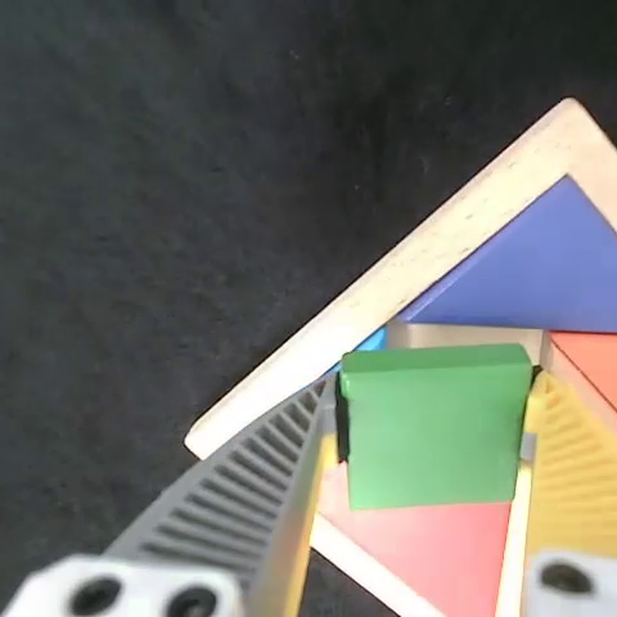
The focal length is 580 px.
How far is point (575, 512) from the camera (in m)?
0.09
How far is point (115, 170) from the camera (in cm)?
12.7
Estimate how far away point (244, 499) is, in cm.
9.0
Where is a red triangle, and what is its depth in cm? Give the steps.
Position in the image: (442, 549)
Edge pixels: (336, 526), (501, 564)
Size in pixels = sqrt((501 - 336)^2 + (564 - 526)^2) = 169 px
Actual size: about 4.6 cm
Depth = focal length * actual size / size in pixels = 580 * 4.6 / 169 = 15.8 cm
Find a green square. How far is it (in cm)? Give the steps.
Position in the image: (437, 414)
Edge pixels: (349, 430), (521, 422)
Size in pixels = sqrt((521 - 349)^2 + (430 - 422)^2) = 172 px
Actual size: about 3.4 cm
Depth = focal length * actual size / size in pixels = 580 * 3.4 / 172 = 11.5 cm
